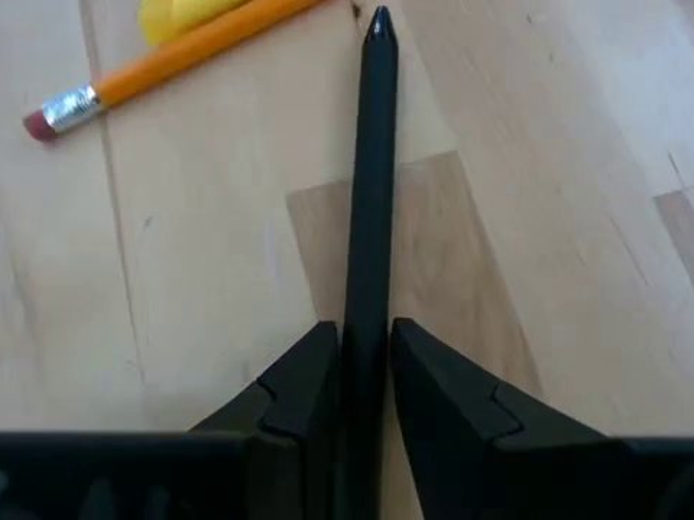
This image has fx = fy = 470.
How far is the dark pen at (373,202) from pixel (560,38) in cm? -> 6.8 centimeters
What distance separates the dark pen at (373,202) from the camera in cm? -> 10.7 centimeters
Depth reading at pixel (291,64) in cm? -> 12.4 centimeters
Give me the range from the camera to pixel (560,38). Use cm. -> 12.3 centimeters
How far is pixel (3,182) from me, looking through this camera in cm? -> 11.8 centimeters
